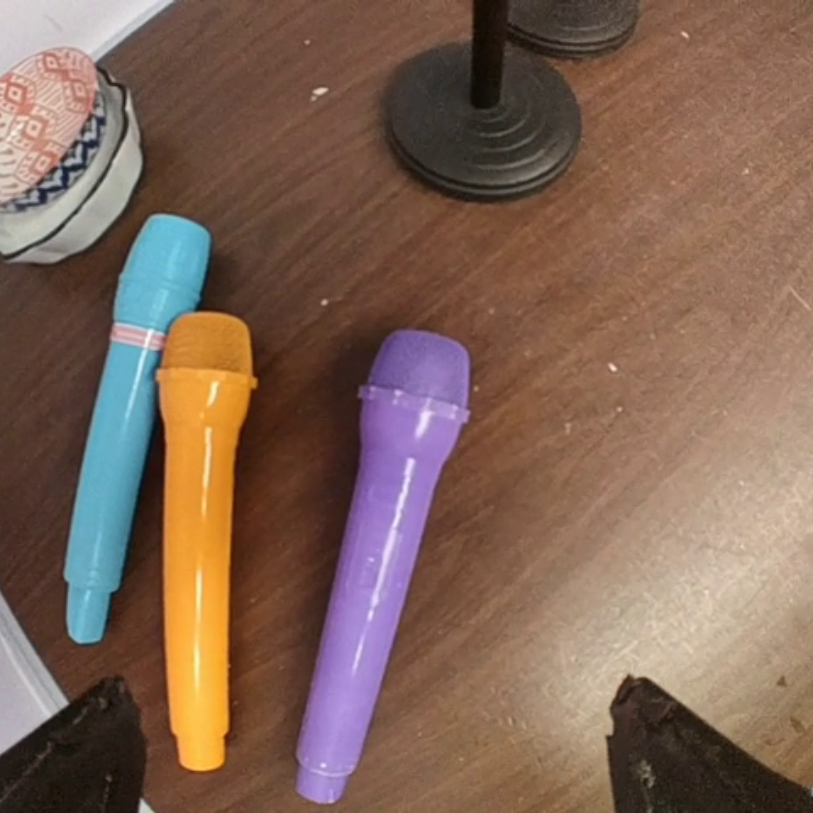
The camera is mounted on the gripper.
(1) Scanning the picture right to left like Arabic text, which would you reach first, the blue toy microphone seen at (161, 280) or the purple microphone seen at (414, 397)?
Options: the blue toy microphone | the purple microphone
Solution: the purple microphone
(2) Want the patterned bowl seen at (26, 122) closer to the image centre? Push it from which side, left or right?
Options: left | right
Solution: left
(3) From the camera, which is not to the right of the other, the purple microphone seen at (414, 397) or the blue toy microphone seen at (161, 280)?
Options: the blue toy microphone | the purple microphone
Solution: the blue toy microphone
